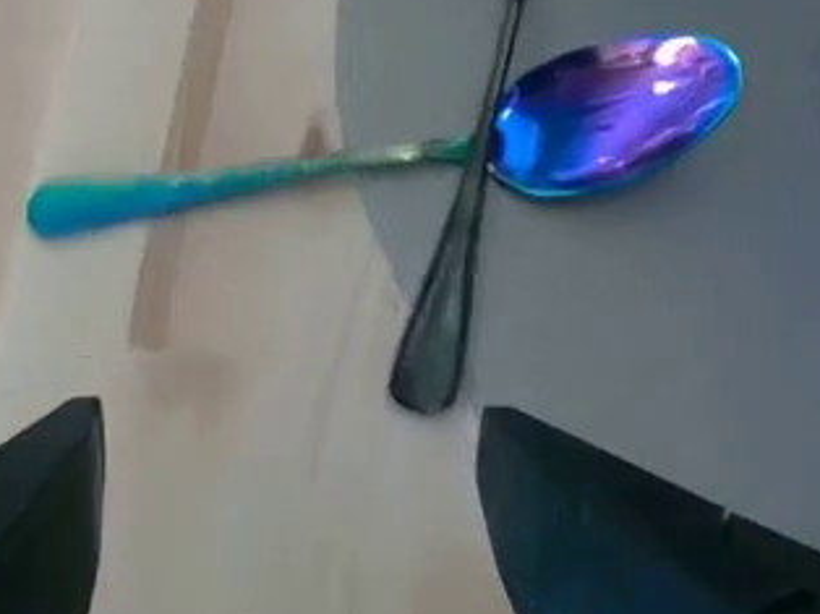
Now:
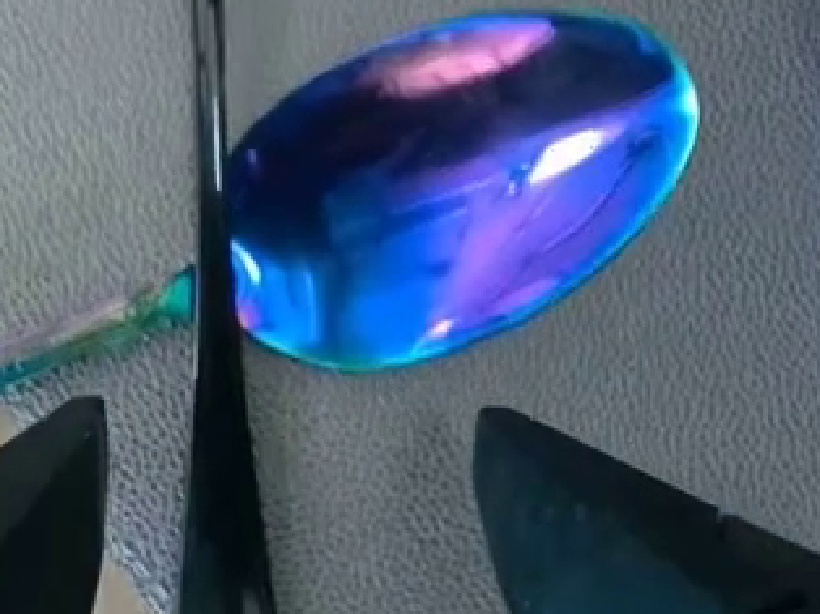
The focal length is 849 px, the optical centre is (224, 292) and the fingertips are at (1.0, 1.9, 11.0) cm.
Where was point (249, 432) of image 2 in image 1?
[477, 218]
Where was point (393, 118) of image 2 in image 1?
[591, 67]
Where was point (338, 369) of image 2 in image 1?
[531, 194]
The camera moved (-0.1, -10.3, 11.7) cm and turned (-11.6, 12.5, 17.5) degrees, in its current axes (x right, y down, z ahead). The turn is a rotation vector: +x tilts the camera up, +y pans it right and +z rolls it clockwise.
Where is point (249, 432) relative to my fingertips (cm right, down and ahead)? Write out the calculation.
Same point in image 1: (477, 218)
Lens distortion: small
Without the rotation = (477, 218) rotated by (11.6, -12.5, -17.5) degrees = (234, 1)
Shift in y = 1 - 432 = -431 px
Pixels from centre = 1 - 292 = -291 px
Depth = (focal length * move down - pixels from centre * move ahead) / shift = (849 * (-10.3) - (-291) * 11.7) / (-431) = (-8744.7 - (-3404.7)) / (-431) = -5340 / (-431) = 12.4 cm
Right of the camera = (x - centre x) * depth / focal length = (249 - 224) * 12.4 / 849 = 0.4 cm
Down from the camera = (y - centre y) * depth / focal length = (432 - 292) * 12.4 / 849 = 2.0 cm
Offset = (right, down, depth) - fingertips = (0.4, 2.0, 12.4) - (1.0, 1.9, 11.0) = (-0.6, 0.1, 1.4) cm
Would the fingertips close on that exact spot? maybe
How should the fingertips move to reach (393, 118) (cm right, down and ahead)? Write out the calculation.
Same point in image 1: (591, 67)
Lens distortion: small
Without the rotation = (591, 67) rotated by (11.6, -12.5, -17.5) degrees = (300, -186)
Shift in y = -186 - 118 = -304 px
Pixels from centre = -186 - 292 = -478 px
Depth = (focal length * move down - pixels from centre * move ahead) / shift = (849 * (-10.3) - (-478) * 11.7) / (-304) = (-8744.7 - (-5592.6)) / (-304) = -3152.1 / (-304) = 10.4 cm
Right of the camera = (x - centre x) * depth / focal length = (393 - 224) * 10.4 / 849 = 2.1 cm
Down from the camera = (y - centre y) * depth / focal length = (118 - 292) * 10.4 / 849 = -2.1 cm
Offset = (right, down, depth) - fingertips = (2.1, -2.1, 10.4) - (1.0, 1.9, 11.0) = (1.1, -4.0, -0.6) cm
Would the fingertips close on that exact spot? no
